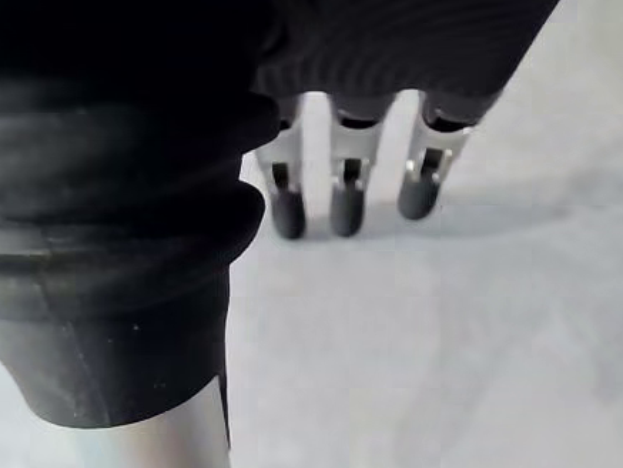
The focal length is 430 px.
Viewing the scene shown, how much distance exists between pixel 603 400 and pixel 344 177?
163mm

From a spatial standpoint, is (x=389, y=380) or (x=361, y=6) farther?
(x=389, y=380)

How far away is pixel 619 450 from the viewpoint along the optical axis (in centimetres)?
18.1

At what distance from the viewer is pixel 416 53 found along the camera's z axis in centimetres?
8.5

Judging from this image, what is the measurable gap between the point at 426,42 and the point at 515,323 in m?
0.159

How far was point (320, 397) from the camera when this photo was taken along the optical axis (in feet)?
0.568

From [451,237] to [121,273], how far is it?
0.597 ft

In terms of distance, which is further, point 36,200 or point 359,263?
point 359,263

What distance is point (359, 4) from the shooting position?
71 mm

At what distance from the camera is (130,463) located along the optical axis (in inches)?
2.50

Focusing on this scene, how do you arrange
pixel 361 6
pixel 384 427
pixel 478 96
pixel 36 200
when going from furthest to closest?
pixel 384 427 > pixel 478 96 > pixel 361 6 > pixel 36 200

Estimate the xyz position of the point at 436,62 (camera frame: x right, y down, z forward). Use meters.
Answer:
(0.025, -0.033, 0.089)

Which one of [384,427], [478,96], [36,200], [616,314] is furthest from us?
[616,314]

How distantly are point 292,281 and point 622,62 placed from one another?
25.8 centimetres

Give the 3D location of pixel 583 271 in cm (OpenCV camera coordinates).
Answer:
(14.1, 1.9, 21.5)

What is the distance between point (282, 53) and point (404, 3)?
2.2cm

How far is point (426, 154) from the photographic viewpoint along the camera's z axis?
156 mm

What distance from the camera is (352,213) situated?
0.674 feet

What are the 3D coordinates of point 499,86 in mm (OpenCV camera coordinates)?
(44, -34, 103)

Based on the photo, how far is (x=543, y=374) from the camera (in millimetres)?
190

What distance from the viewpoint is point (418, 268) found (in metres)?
0.201

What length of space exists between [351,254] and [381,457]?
89mm

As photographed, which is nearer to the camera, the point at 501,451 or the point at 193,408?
the point at 193,408
